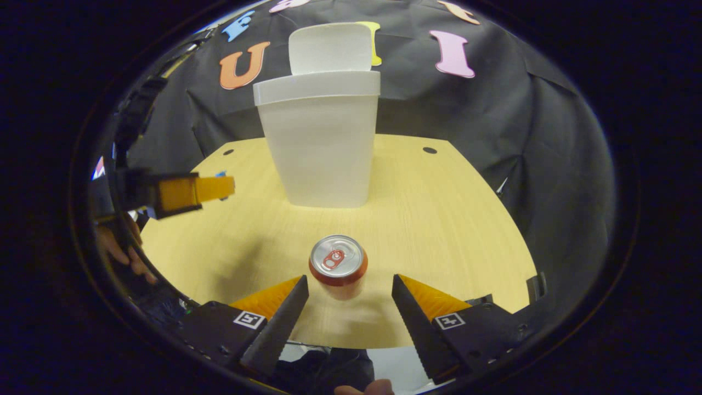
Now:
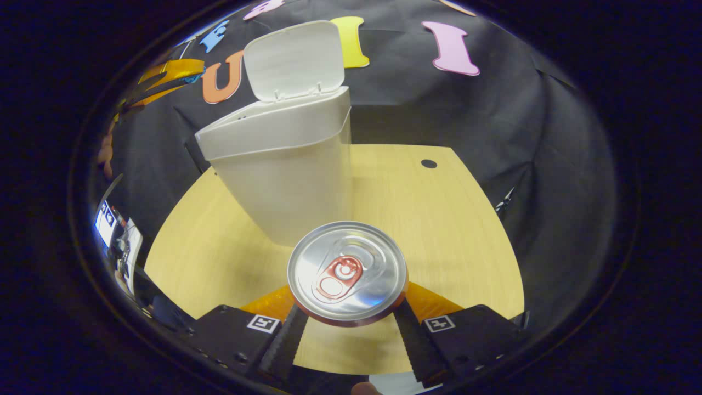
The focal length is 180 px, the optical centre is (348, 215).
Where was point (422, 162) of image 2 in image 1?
[424, 149]
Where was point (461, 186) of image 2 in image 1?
[459, 167]
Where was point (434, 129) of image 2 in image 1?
[433, 123]
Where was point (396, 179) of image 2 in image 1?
[403, 158]
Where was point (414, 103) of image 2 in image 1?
[417, 99]
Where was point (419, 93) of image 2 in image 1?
[422, 91]
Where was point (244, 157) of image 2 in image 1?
[306, 101]
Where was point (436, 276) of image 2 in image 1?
[449, 229]
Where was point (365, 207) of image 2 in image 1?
[379, 176]
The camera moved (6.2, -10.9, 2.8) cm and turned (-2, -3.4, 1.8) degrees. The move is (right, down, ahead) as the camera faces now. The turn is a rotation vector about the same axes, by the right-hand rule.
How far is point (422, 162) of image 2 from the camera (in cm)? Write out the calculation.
Match in image 1: (424, 149)
Lens distortion: too large to triangulate
Estimated depth ≈ 50.4 cm
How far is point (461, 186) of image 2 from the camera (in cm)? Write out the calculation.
Match in image 1: (459, 167)
Lens distortion: too large to triangulate
Estimated depth ≈ 41.7 cm
